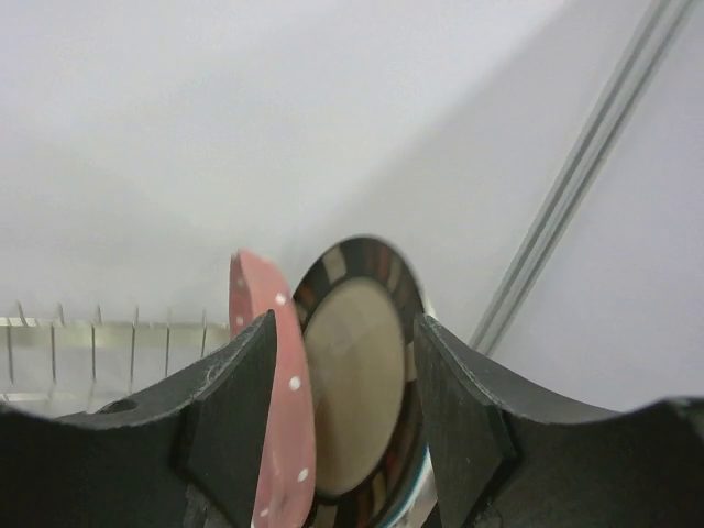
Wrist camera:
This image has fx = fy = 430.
Q: What's the 3D distance the brown-rimmed plate seen at x=358, y=408 to the pink plate seen at x=288, y=430?
Options: 3.7 centimetres | 0.8 centimetres | 1.7 centimetres | 8.1 centimetres
A: 8.1 centimetres
Q: Can you tell how far the brown-rimmed plate seen at x=358, y=408 is from the camera?
Options: 56.0 centimetres | 30.0 centimetres
A: 30.0 centimetres
Q: What's the distance to point x=67, y=120 from the camera position?
Options: 60.1 centimetres | 33.6 centimetres
A: 33.6 centimetres
